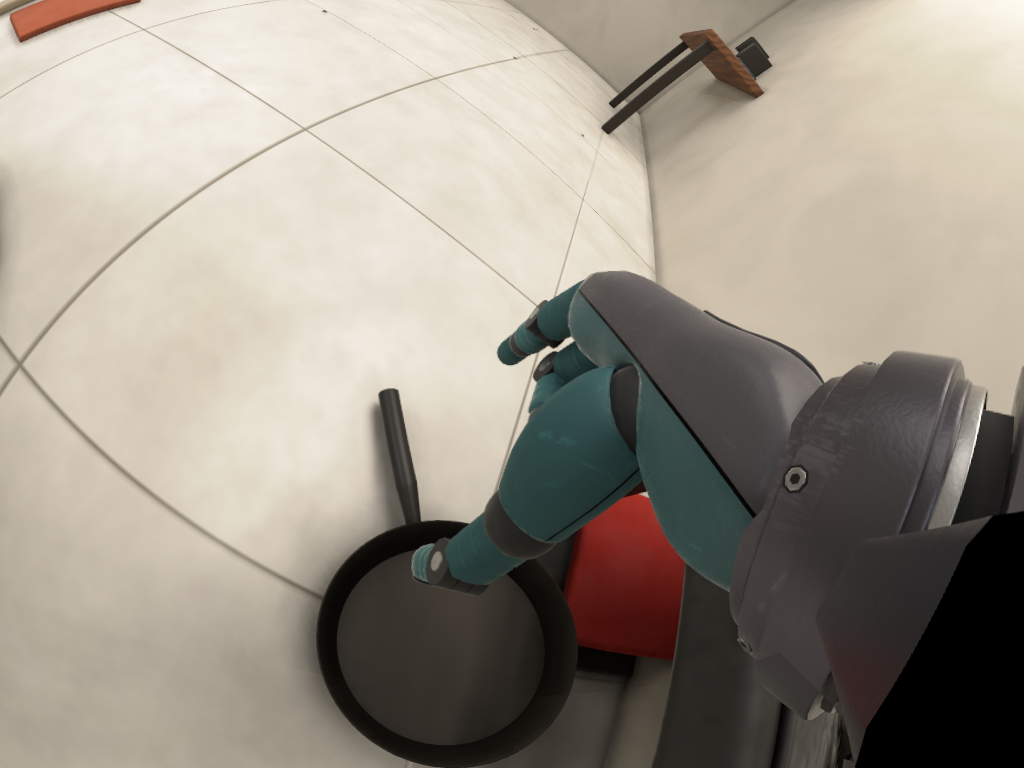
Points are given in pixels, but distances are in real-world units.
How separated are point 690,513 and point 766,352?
0.03m

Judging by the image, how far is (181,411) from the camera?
26.3 centimetres

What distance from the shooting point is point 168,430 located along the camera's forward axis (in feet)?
0.82

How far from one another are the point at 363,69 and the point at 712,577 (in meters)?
0.96

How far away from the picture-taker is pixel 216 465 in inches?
10.62

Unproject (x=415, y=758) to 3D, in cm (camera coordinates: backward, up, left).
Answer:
(-19.3, -27.5, 7.1)

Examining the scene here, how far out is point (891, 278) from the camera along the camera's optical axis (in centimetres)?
41.6

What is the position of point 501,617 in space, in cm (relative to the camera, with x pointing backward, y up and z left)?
(-33.2, -22.1, 1.0)

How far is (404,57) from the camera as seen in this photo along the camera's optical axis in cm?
73.5

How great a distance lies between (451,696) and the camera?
0.27 meters

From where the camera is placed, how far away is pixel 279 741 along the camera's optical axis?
7.68 inches

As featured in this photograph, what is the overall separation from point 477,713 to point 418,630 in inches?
3.68

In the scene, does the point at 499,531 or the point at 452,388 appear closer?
the point at 499,531

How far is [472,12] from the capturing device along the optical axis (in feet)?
4.42

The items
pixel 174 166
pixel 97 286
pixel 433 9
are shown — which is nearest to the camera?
pixel 97 286

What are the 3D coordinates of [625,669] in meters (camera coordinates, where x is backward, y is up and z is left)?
(-0.436, -0.395, -0.157)

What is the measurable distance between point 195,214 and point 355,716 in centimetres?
51.3

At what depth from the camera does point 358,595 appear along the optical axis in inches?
11.84

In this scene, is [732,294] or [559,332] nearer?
[559,332]

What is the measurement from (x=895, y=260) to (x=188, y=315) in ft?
3.17

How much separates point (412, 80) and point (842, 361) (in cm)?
100.9

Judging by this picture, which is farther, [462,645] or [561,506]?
[462,645]

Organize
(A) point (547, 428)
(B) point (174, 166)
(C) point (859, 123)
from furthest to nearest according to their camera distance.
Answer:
(C) point (859, 123) > (B) point (174, 166) > (A) point (547, 428)
